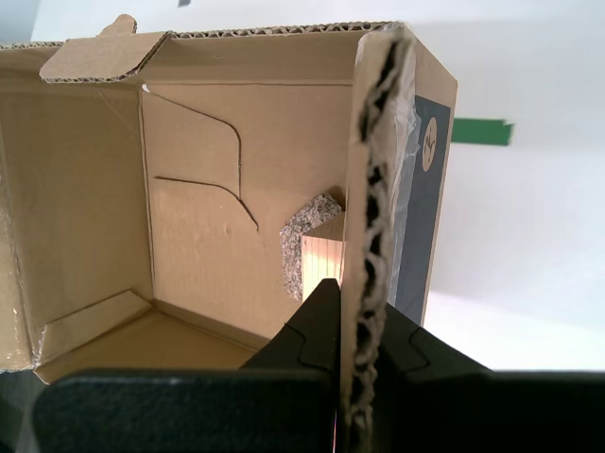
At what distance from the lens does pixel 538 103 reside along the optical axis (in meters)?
0.177

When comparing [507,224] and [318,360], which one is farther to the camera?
[507,224]

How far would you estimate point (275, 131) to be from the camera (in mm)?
237

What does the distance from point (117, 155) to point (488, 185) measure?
0.259 metres

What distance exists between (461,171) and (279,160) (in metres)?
0.111

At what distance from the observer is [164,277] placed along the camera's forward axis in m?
0.318

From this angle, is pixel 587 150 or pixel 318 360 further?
pixel 587 150

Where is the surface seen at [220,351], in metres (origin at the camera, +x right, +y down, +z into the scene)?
(-0.072, 0.093, 0.286)

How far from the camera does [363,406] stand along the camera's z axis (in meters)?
0.068

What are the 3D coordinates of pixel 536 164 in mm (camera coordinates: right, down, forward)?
(113, -35, 184)

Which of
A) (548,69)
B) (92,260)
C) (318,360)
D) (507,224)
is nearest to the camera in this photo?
(318,360)

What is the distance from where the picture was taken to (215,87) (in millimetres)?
252

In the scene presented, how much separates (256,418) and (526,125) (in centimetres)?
19.8

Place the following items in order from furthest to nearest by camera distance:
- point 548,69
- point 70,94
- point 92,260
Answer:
point 92,260 > point 70,94 > point 548,69

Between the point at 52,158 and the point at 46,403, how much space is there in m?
0.254

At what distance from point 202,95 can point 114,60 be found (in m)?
0.132

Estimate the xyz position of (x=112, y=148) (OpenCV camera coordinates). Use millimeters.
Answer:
(-151, -64, 272)

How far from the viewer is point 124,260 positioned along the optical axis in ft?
0.975

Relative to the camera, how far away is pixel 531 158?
184 millimetres

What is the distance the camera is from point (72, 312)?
0.867 ft

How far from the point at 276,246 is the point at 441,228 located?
0.358 ft

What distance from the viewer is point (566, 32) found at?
0.544 ft

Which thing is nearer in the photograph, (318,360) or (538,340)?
(318,360)
